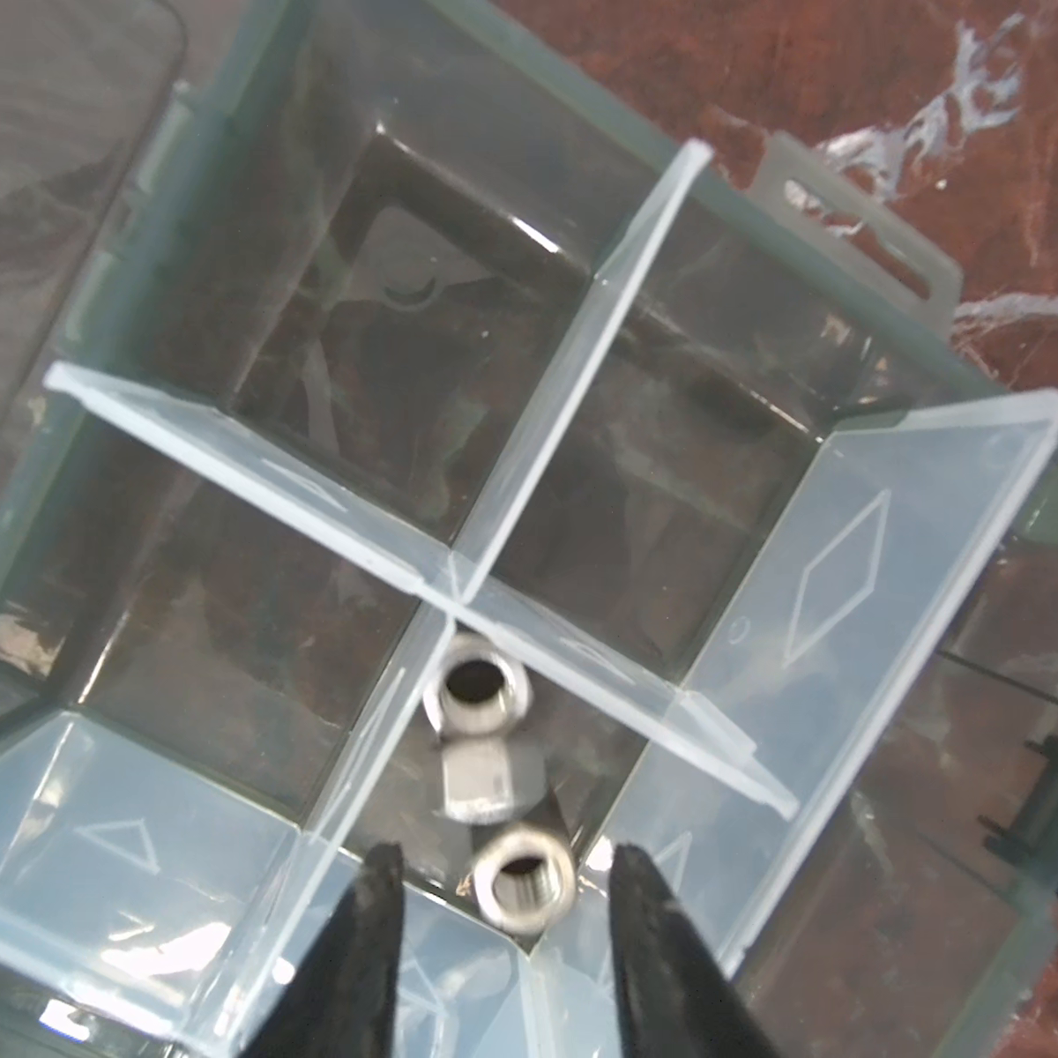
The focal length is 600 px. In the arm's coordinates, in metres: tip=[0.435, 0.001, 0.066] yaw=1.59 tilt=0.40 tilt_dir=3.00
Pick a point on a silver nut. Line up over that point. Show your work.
Silver nut: pixel (495, 769)
Where the gripper would land: (482, 763)
Offset right in the image ≈ 0.002 m
Offset up in the image ≈ -0.001 m
Image right, in the arm's axes = (cos(yaw), sin(yaw)) = (cos(1.59), sin(1.59)) = (-0.019, 1.000)
Image up, in the arm's axes = (-sin(yaw), cos(yaw)) = (-1.000, -0.019)
Move = offset right × image right + offset up × image up = 0.002 × (-0.019, 1.000) + (-0.001) × (-1.000, -0.019) = (0.001, 0.002) m
Target = tip + move = (0.435, 0.001) + (0.001, 0.002) = (0.436, 0.003) m
Distance to move = √(0.001² + 0.002²) = 0.002 m
Lined up before moving (within 0.02 m)? 0.002 < 0.02, so yes
